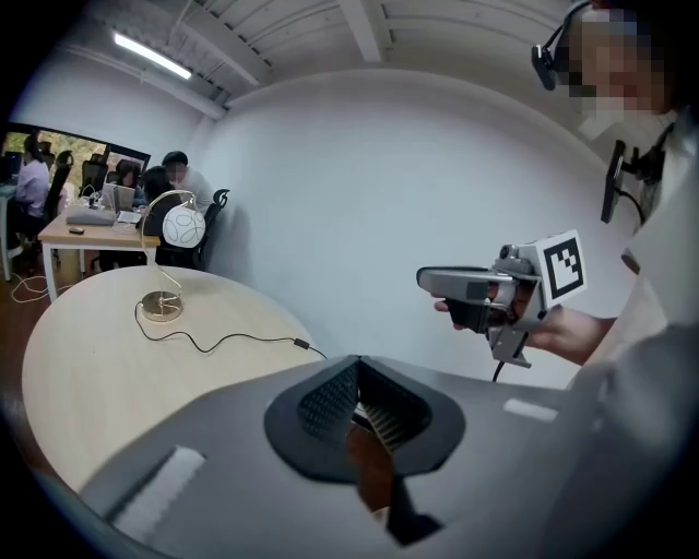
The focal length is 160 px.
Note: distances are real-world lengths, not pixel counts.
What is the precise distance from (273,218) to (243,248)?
434mm

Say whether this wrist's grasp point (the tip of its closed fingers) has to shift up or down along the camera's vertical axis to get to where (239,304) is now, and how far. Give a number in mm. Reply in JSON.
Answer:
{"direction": "down", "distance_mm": 69}

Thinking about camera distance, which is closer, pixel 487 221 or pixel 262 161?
pixel 487 221

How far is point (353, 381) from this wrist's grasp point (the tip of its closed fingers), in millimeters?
21

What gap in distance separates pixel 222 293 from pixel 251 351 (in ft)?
1.22

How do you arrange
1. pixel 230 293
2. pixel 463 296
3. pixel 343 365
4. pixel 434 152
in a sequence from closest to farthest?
pixel 343 365 → pixel 463 296 → pixel 230 293 → pixel 434 152

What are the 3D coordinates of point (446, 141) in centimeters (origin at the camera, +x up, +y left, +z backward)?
(87.6, -61.1, -79.7)

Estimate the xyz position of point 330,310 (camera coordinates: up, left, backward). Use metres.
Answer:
(-0.223, 0.138, -1.064)

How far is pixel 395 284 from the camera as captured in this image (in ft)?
3.05

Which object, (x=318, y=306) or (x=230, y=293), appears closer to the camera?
(x=230, y=293)

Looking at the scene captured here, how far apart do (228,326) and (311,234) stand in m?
0.79

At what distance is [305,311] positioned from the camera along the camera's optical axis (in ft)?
3.69

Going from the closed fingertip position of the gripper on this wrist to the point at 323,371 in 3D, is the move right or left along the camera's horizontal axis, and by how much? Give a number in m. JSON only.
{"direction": "left", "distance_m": 0.023}

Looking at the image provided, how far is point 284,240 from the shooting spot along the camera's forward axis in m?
1.18

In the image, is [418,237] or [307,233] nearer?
[418,237]

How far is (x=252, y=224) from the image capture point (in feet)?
4.25

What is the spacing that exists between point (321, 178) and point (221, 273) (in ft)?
4.53

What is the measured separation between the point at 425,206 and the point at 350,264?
567mm

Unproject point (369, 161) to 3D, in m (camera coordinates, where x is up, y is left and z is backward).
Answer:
(0.772, -0.122, -0.963)

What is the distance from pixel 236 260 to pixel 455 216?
1.77 meters

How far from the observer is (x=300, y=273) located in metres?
1.13

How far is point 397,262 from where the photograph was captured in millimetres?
926

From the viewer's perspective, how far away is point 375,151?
0.95 meters

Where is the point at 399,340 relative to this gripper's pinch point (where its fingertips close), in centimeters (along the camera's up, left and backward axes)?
(-32.4, -27.6, -81.5)

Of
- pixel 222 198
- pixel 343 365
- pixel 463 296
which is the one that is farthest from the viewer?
pixel 222 198

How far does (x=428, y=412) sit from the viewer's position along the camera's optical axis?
50 millimetres

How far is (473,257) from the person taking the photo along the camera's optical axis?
0.79 meters
